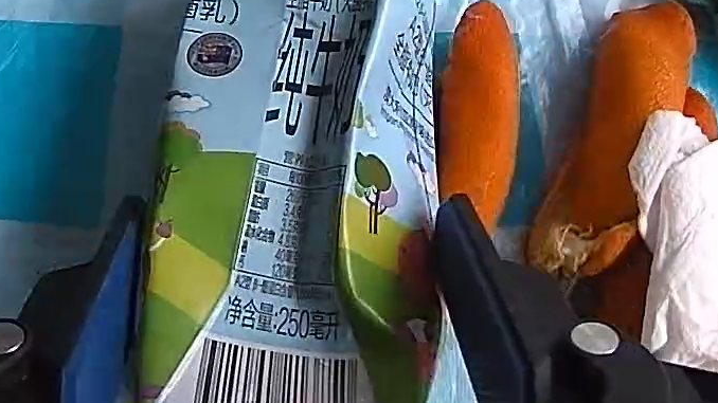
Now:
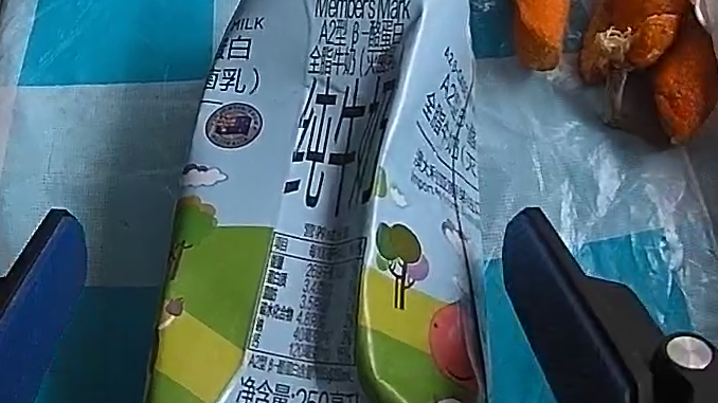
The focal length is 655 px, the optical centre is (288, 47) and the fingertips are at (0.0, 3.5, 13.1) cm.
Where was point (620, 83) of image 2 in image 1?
[568, 285]
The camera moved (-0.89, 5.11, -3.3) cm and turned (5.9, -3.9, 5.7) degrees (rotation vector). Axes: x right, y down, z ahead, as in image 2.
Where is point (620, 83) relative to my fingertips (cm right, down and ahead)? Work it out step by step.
Match in image 1: (568, 285)
Lens distortion: too large to triangulate
Estimated depth ≈ 15.3 cm
Right of the camera ≈ 8.5 cm
Down from the camera ≈ 0.9 cm
From the fingertips = (right, down, depth) - fingertips = (8.5, 0.9, 15.3) - (0.0, 3.5, 13.1) = (8.5, -2.6, 2.2) cm
Between the fingers? no
